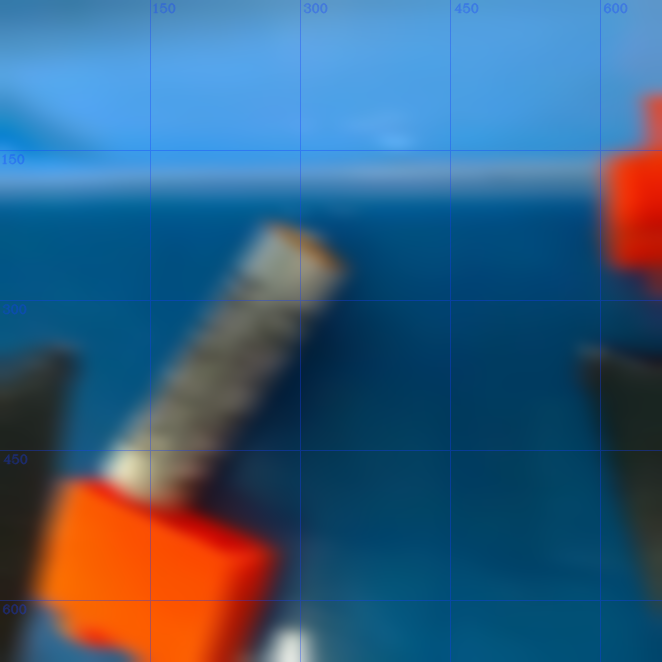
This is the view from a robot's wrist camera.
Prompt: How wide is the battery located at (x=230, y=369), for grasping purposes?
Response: 1.5cm

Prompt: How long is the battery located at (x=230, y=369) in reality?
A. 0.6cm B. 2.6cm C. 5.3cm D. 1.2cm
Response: C

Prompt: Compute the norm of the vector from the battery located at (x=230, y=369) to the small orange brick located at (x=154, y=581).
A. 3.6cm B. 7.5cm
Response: A

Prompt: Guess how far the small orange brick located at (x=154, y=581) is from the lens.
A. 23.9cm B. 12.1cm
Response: B

